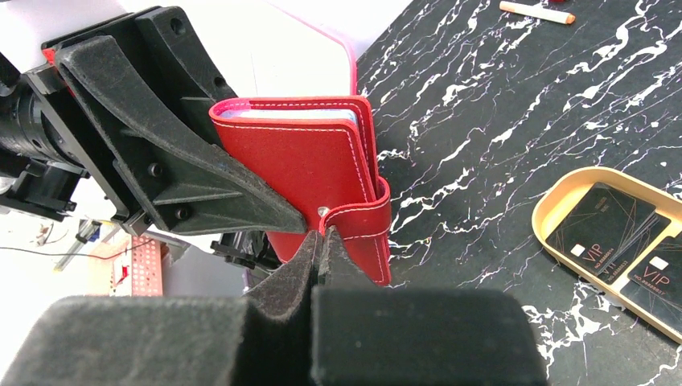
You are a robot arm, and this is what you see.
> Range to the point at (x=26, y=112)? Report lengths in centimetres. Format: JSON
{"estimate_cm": 19}
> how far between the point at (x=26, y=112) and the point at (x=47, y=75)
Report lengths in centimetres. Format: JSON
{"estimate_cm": 7}
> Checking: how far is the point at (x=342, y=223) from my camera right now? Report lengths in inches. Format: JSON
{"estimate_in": 6}
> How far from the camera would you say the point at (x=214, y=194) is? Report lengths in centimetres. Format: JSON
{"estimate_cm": 17}
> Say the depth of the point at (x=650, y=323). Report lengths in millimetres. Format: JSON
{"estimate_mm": 310}
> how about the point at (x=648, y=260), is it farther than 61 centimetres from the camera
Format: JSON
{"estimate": false}
